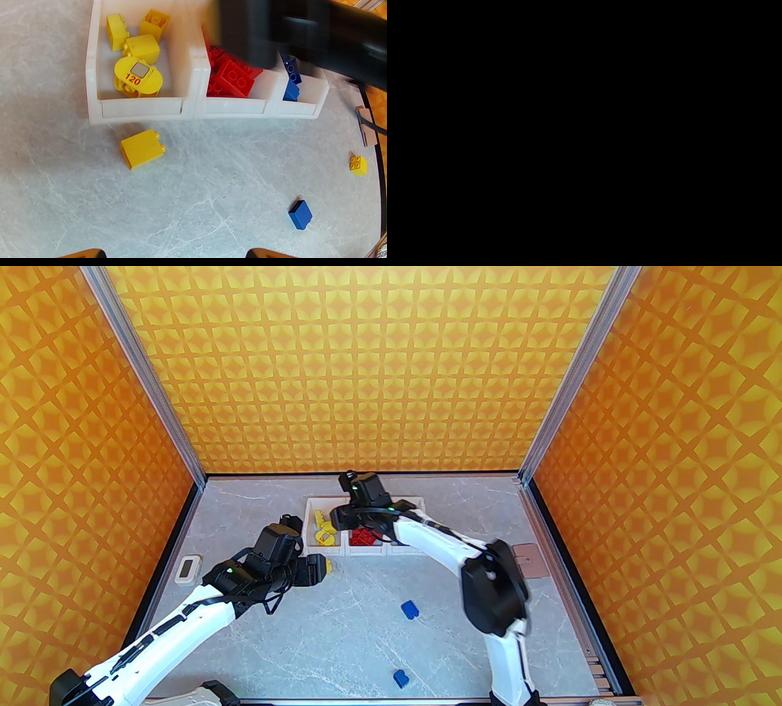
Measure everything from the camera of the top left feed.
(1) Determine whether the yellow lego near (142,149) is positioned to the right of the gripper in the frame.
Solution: No.
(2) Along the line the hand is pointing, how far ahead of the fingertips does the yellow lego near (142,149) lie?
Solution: 15.6 centimetres.
